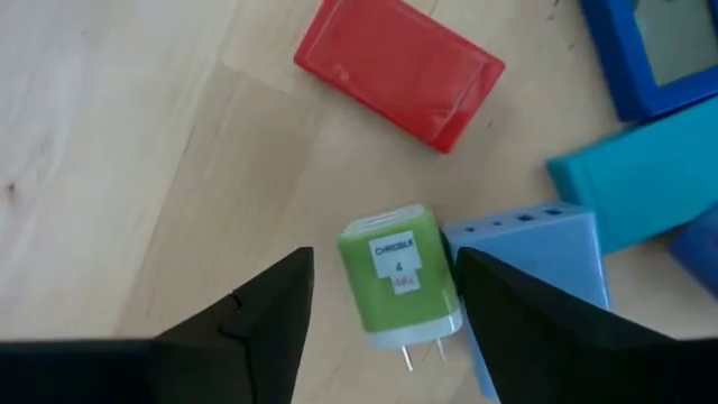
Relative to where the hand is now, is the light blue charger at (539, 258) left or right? Going by the photo, right.
